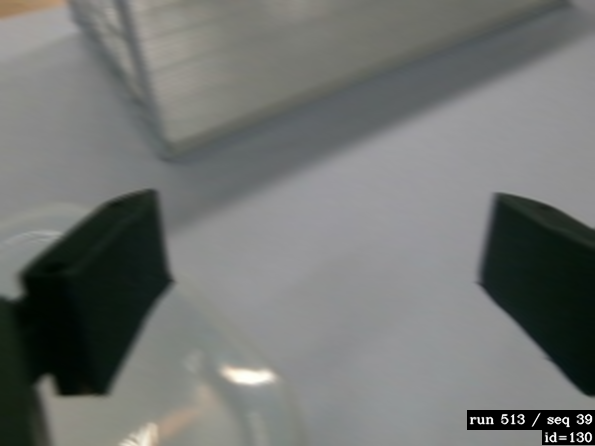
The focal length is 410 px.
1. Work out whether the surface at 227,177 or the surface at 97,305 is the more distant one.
the surface at 227,177
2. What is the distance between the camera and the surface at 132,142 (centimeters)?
The depth is 23.9 cm.
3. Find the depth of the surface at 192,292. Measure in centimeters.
Depth: 18.7 cm.
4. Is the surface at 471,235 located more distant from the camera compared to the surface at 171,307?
yes
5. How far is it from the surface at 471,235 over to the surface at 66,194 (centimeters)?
My estimate is 21.8 cm.
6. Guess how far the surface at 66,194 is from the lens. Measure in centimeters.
Its depth is about 21.4 cm.
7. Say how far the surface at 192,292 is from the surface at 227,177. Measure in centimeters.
Approximately 7.2 cm.
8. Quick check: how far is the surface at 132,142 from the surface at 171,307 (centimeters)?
Just about 11.1 cm.
